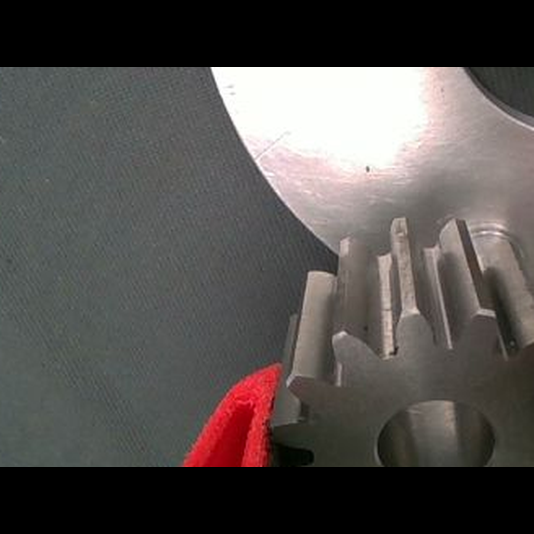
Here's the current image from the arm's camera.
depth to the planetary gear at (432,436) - 0.087 m
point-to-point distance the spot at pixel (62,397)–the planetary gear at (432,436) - 0.115 m
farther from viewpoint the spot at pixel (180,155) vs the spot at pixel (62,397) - The spot at pixel (62,397)
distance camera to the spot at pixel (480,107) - 0.105 m
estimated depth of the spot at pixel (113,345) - 0.161 m
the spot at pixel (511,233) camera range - 0.114 m
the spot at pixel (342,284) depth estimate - 0.082 m
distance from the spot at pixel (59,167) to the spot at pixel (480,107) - 0.088 m
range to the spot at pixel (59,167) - 0.140 m
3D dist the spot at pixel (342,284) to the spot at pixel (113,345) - 0.093 m
